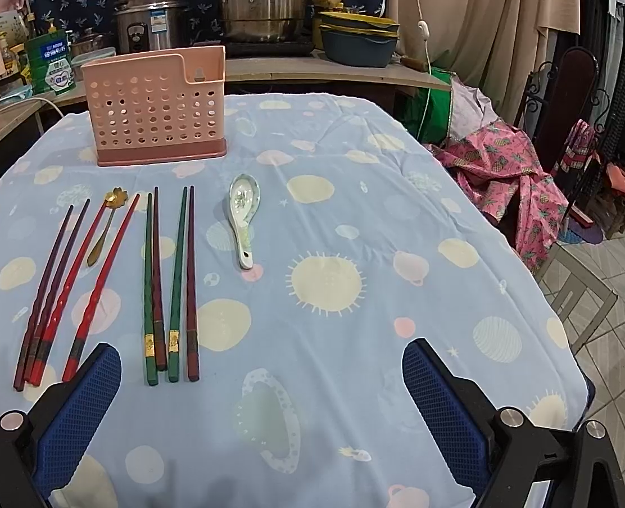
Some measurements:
So how far is the spot at <349, 321> from the spot at <468, 4>? (Unit: m) Format: JSON
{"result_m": 1.400}
Which one is deeper in the image, the spot at <468, 4> or the spot at <338, 55>? Format: JSON
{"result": "spot at <468, 4>"}
Using depth, how far is the spot at <338, 55> from the spot at <293, 119>? (Unit: m) Format: JSON
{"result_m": 0.457}
How much farther off is the spot at <253, 163> than the spot at <349, 321>? (Unit: m) Format: JSON
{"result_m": 0.161}
For the spot at <449, 75> and the spot at <285, 122>, which is farther from the camera? Format: JSON
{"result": "spot at <449, 75>"}
How far from the camera would you say the spot at <293, 119> is? (Unit: m) Format: JSON
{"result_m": 0.562}
